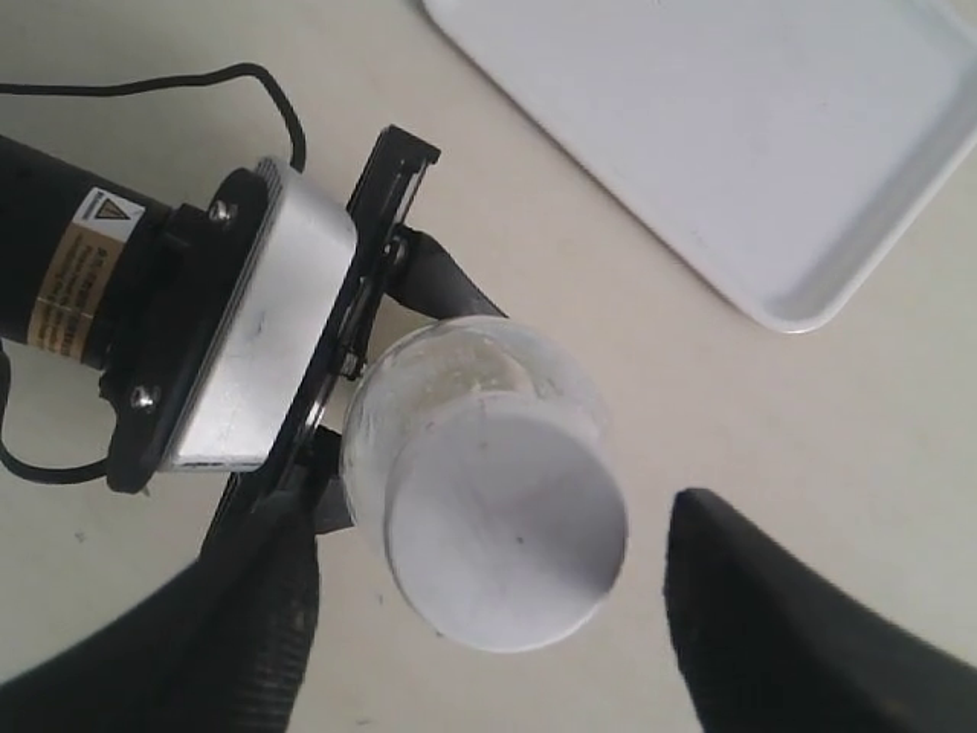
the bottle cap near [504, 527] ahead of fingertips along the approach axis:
0.6 centimeters
